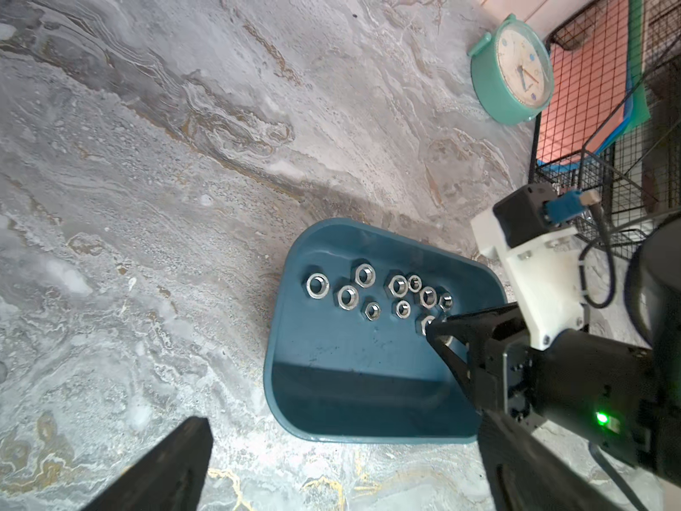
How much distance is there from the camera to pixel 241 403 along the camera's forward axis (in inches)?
9.91

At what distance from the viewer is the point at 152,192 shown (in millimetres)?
244

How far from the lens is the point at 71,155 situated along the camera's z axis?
0.227m

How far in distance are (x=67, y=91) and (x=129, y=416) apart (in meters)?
0.243

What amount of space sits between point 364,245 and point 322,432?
0.508 feet

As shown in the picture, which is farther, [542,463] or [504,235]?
[504,235]

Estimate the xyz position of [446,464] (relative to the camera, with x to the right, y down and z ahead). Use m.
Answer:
(0.124, 0.227, 0.325)

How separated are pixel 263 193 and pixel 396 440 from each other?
0.237m

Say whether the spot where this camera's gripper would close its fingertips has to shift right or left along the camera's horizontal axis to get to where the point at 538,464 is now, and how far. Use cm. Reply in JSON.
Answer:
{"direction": "right", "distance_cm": 4.5}

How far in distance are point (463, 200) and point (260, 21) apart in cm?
29.9

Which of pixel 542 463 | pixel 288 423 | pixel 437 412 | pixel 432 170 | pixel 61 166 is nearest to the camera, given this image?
pixel 542 463

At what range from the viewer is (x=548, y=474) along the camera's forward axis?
0.206ft

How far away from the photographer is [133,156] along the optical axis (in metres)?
0.242

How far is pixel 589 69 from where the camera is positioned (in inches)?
16.08

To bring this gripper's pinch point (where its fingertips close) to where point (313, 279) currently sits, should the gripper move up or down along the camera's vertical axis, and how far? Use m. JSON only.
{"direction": "up", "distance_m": 0.030}

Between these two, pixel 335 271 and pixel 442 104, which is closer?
pixel 335 271

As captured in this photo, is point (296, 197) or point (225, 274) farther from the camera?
point (296, 197)

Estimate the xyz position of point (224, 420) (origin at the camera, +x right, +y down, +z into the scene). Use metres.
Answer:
(-0.099, 0.133, 0.245)

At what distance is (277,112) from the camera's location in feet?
0.961

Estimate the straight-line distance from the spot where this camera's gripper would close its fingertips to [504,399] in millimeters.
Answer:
120

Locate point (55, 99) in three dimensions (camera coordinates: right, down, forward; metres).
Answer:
(-0.220, -0.113, 0.227)

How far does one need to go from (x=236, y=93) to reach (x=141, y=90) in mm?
77

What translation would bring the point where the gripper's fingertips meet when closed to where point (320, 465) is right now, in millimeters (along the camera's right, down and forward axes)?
(-20, 137, 178)

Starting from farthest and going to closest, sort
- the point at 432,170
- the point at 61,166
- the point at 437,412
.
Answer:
the point at 432,170
the point at 437,412
the point at 61,166

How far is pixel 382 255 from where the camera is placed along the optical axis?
0.299 meters

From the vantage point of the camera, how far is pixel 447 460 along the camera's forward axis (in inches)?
12.83

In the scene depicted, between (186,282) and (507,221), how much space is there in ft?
0.821
